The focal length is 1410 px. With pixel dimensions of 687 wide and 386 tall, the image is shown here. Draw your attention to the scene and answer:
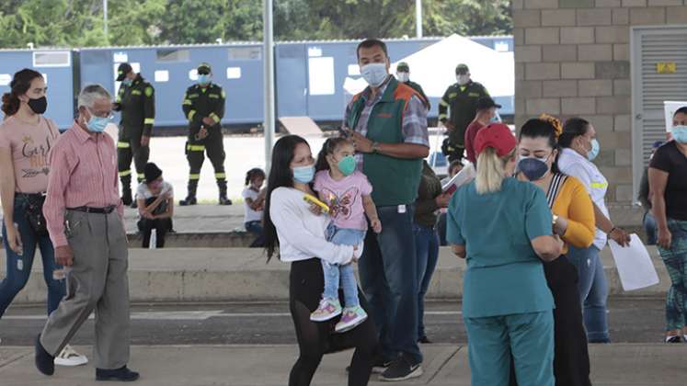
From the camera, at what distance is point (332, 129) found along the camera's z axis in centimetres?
4500

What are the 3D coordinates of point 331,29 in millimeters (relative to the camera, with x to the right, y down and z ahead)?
(-497, -6789, 58562)

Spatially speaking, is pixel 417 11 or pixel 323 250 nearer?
pixel 323 250

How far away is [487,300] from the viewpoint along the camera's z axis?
6414mm

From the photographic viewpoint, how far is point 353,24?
57.9 m

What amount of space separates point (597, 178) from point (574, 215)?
1.73 metres

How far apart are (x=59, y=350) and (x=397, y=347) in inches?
83.5

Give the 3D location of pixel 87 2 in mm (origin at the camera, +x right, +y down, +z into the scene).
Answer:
(-10401, -7763, 57281)

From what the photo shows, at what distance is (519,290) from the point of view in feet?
20.9

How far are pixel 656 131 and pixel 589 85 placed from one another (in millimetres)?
1151

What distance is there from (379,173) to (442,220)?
7269 millimetres

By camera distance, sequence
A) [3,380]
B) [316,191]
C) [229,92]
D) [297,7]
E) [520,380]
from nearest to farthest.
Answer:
[520,380] < [316,191] < [3,380] < [229,92] < [297,7]

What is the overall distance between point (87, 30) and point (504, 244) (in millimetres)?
50276

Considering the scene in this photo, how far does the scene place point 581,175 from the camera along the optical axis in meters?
8.80

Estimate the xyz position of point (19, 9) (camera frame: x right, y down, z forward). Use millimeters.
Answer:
(-12328, -6987, 53625)

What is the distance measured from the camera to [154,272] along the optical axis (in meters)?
13.8

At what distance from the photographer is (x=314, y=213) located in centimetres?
745

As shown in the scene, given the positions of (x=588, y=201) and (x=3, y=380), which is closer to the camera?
(x=588, y=201)

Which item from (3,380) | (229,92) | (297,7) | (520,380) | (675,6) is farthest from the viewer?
(297,7)

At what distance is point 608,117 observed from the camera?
1941cm

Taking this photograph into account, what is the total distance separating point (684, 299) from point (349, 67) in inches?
1433

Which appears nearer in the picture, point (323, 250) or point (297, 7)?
point (323, 250)

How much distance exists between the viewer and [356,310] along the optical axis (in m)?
7.42
